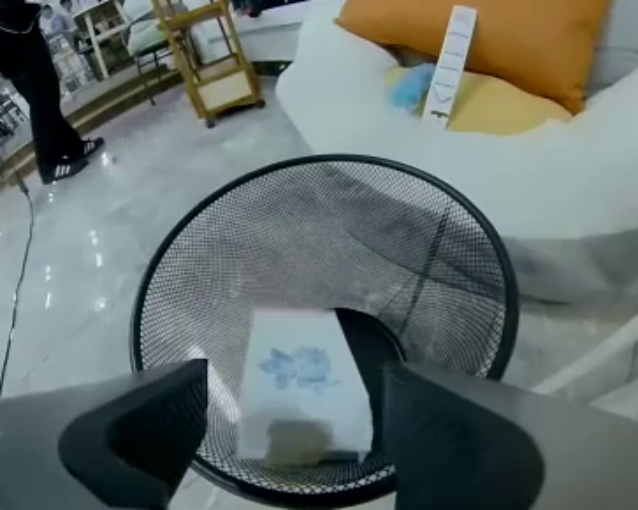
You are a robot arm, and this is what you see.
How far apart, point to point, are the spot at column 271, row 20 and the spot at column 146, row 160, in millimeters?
978 millimeters
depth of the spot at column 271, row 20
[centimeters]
107.8 centimeters
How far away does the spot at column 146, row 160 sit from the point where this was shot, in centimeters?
91.4 centimeters
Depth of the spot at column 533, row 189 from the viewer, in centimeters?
29.0 centimeters
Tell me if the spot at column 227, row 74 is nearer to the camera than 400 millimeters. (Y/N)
N
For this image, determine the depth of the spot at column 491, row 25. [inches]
12.4 inches
